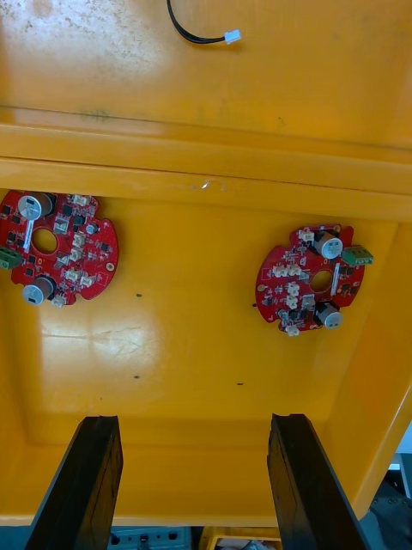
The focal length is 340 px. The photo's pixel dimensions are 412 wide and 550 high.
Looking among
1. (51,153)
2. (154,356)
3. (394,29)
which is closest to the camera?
(51,153)

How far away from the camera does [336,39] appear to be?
20.1cm

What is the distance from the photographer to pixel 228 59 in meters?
0.20

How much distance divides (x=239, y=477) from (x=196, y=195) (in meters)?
0.29

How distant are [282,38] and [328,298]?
0.609ft

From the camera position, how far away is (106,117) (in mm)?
214

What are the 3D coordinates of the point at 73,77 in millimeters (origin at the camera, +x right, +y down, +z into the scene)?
(-76, -116, 205)

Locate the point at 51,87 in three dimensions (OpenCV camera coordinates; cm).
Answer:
(-9.1, -11.1, 20.6)

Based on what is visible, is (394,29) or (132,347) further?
(132,347)

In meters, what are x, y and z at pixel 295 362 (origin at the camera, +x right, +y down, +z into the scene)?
(0.089, 0.087, 0.306)

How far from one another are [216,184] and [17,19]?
0.15 metres

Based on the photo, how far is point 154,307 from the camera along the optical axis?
0.899ft

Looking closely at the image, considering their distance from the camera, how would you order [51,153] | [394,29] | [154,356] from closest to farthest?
[51,153], [394,29], [154,356]

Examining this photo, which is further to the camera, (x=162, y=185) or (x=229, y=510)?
(x=229, y=510)

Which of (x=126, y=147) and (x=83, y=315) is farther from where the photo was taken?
(x=83, y=315)

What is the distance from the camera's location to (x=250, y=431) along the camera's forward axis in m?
0.34

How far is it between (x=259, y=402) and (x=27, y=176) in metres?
0.28

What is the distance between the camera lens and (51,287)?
244 mm

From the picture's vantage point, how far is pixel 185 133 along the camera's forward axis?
0.20 m

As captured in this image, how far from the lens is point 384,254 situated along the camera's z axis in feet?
0.87

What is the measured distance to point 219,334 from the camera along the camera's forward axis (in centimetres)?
28.9

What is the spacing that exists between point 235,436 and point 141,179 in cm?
28.9
